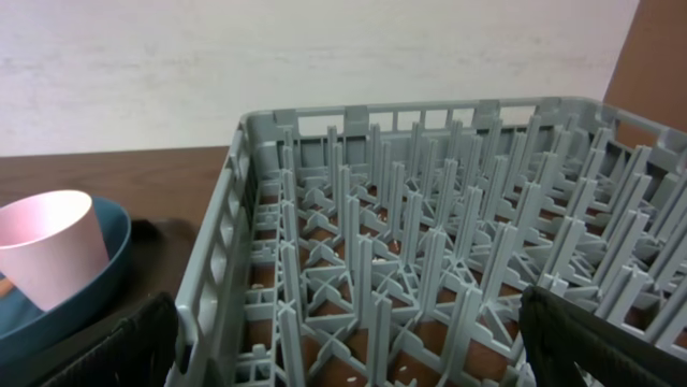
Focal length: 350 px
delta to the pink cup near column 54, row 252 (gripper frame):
8.3 inches to the left, 2.9 inches down, 5.4 inches forward
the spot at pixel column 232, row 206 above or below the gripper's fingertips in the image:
above
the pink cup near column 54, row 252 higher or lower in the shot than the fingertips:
higher
